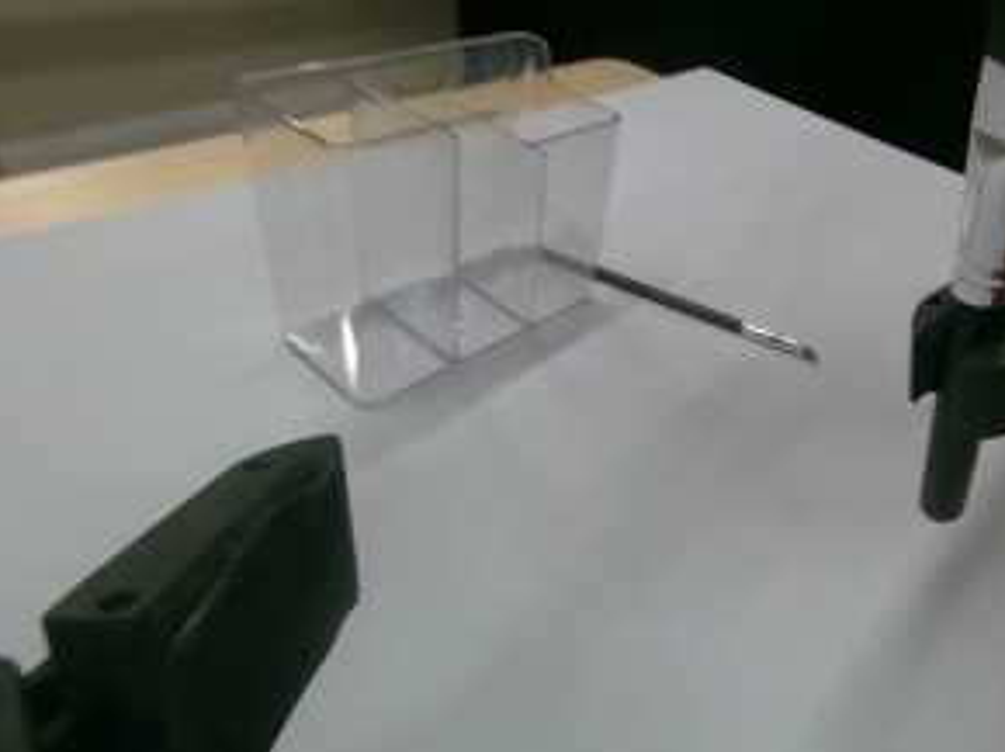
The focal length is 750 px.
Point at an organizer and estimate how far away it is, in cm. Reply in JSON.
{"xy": [431, 157], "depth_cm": 23.2}
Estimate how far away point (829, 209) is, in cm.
45.9
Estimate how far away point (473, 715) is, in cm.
19.7
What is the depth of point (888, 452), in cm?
30.0
